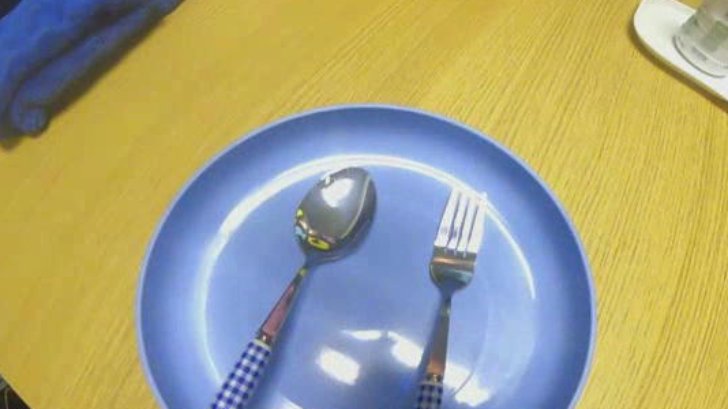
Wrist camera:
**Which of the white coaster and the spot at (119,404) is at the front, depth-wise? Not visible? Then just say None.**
The spot at (119,404).

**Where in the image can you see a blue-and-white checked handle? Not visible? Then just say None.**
(229,406)

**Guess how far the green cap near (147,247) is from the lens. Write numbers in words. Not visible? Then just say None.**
None

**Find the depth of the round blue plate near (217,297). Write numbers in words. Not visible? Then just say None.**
Eight inches.

